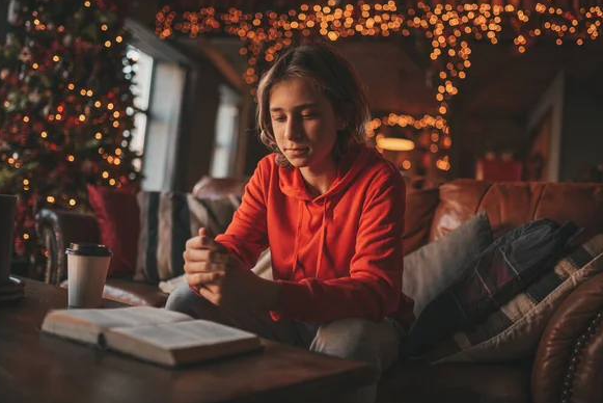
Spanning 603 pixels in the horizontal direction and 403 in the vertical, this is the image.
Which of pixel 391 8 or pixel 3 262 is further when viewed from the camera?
pixel 391 8

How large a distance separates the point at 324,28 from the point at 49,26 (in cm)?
281

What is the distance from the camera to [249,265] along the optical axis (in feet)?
5.52

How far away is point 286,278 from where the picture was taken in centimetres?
160

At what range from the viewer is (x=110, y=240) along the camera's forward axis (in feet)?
9.06

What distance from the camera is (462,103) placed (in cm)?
1068

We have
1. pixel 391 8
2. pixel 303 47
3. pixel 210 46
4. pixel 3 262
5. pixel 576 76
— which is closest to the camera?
pixel 3 262

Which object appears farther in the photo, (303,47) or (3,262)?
(303,47)

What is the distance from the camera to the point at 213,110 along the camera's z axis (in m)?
7.86

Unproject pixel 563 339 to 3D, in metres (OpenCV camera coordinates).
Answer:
(0.63, 0.33, 1.50)

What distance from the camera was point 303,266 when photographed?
156 centimetres

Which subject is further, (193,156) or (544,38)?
(193,156)

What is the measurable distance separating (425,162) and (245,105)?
5.00m

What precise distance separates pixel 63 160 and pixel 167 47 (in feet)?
9.84

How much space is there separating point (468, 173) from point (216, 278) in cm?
1200

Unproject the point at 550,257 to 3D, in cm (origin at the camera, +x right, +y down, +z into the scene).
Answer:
(66, 15, 167)

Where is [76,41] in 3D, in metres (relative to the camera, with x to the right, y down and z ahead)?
(-1.39, -0.99, 3.87)

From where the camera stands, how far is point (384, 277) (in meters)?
1.34

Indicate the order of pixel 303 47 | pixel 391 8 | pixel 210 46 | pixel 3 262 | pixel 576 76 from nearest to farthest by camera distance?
pixel 3 262, pixel 303 47, pixel 391 8, pixel 210 46, pixel 576 76

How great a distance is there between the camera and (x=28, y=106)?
3695mm

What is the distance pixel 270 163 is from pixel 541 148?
1038cm

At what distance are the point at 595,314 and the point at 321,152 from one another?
29.6 inches

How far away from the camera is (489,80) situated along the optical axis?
9169 millimetres
